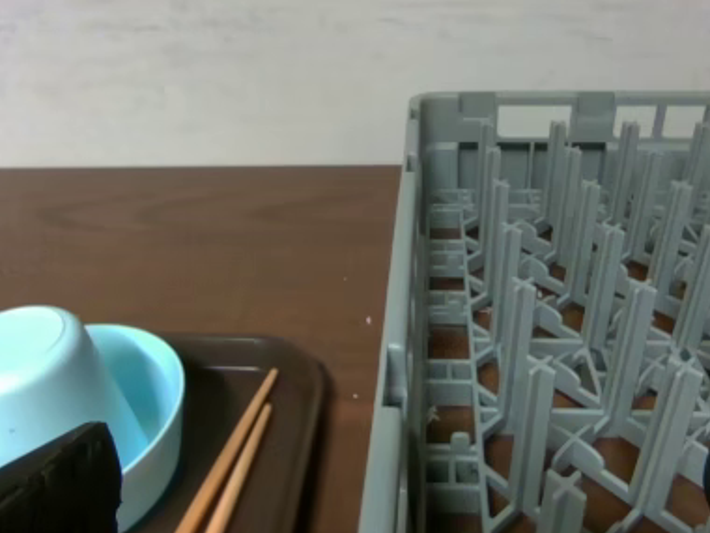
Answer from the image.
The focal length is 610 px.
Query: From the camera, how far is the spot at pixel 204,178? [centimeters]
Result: Approx. 60.4 centimeters
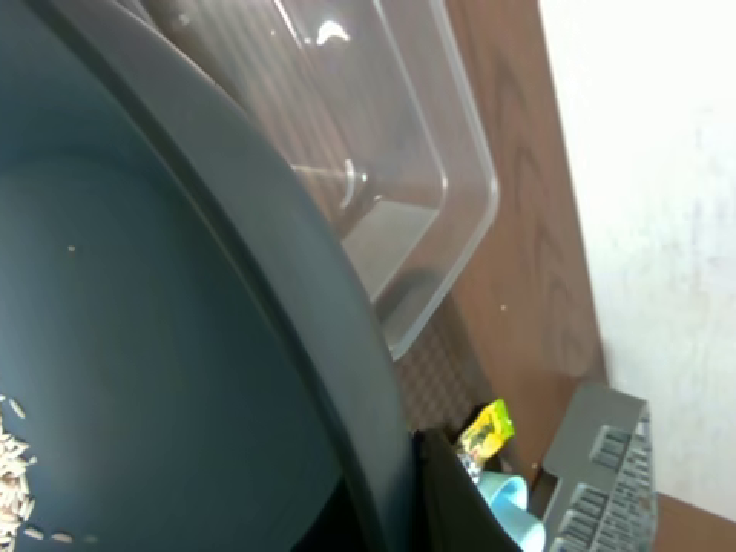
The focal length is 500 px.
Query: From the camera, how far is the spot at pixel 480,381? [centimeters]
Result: Approx. 52.0 centimeters
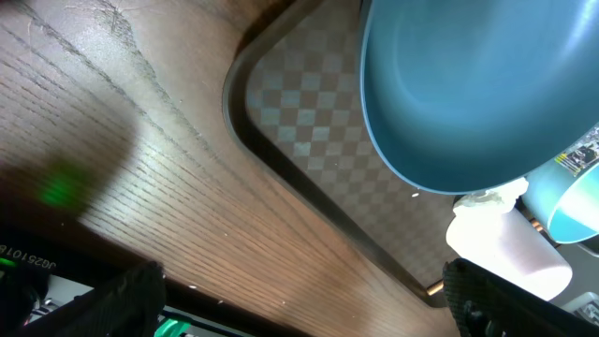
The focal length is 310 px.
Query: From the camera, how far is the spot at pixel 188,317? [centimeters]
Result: Approx. 27.2 centimeters
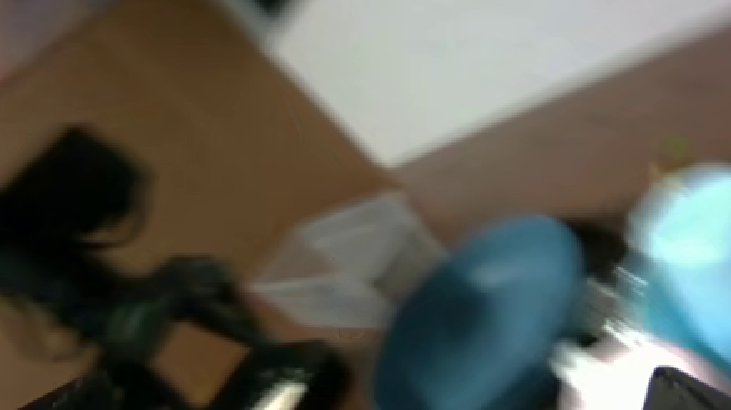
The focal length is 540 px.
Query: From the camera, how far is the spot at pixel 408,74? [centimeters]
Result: Approx. 91.3 centimeters
